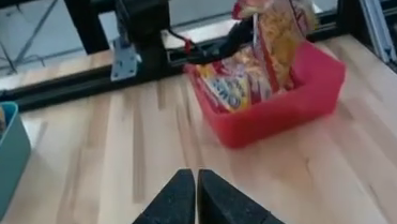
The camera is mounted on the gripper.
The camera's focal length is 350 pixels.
Distance of the tray at (x=321, y=88) from the lens? Answer in inches. Number only. 18.0
Please tell me the depth of pixel (x=316, y=182) as seen from the camera. Answer in inches. Number only. 16.2
Need to know the nearer one: pixel (x=111, y=126) or pixel (x=383, y=210). pixel (x=383, y=210)
Tell me if pixel (x=89, y=202) is nearer to the camera than 7.4 inches. Return a boolean. False
